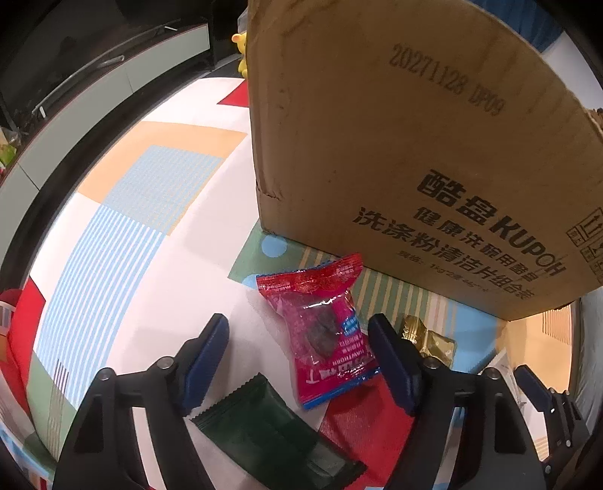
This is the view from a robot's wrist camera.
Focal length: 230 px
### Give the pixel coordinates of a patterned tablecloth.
x=143, y=234

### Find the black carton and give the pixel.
no black carton in this image

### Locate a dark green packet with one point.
x=271, y=430

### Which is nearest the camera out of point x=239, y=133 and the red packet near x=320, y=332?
the red packet near x=320, y=332

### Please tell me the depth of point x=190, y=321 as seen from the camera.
5.1 inches

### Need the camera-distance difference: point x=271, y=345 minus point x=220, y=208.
-1.5 inches

